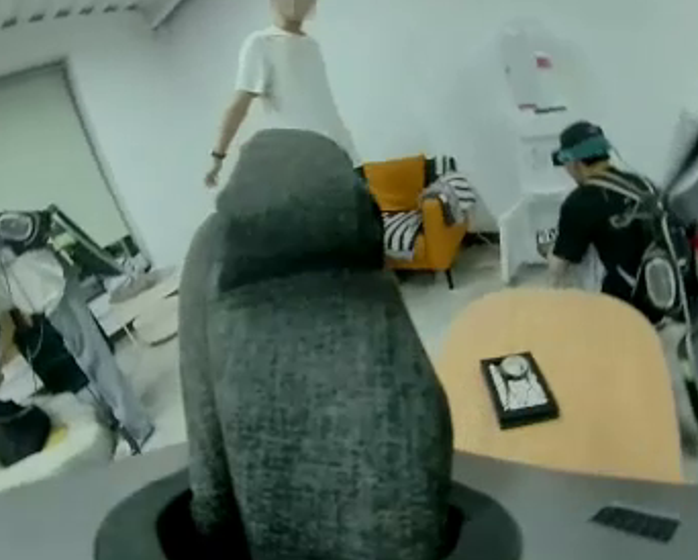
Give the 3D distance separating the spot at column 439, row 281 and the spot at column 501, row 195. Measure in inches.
26.7
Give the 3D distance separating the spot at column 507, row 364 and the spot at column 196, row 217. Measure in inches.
118.9
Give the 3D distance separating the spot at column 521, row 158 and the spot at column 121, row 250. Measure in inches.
123.0
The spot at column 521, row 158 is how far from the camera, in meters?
1.478
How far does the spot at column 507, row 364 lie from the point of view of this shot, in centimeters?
56.5
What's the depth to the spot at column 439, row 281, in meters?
1.764
